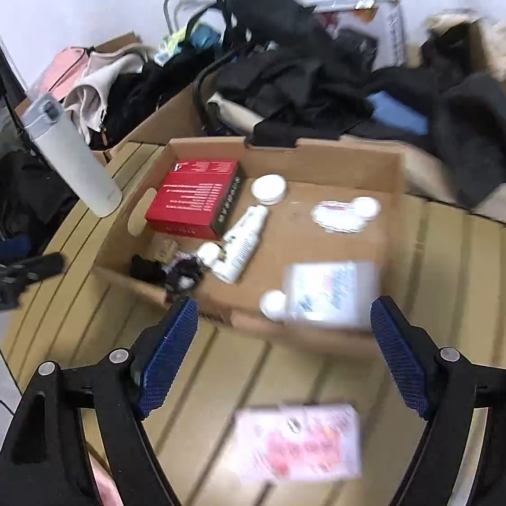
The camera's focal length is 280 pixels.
If a background remover erased everything farther away than the nearer of the tall white tumbler and the pink packet located at <296, 443>, would the tall white tumbler survive?
no

One person says the tall white tumbler is left of the white jar in the camera view; another says right. Which word did the mistaken person use: right or left?
right

When the white spray bottle located at <244, 242> is pulled away from the tall white tumbler, which side of the white spray bottle located at <244, 242> goes first, left or right?
right

Two boxes are each made to snugly fit one item, the white jar or the red box located at <194, 196>. Which box is made for the white jar, the smaller box or the bigger box?
the smaller box

Would the tall white tumbler have a bigger row number than the white spray bottle located at <244, 242> in an image array where row 0 is the top?
no

In an unaltered print of this photo, which half, right or left, should you tell a friend to check for the part of the shallow cardboard box located at <395, 172>?
right

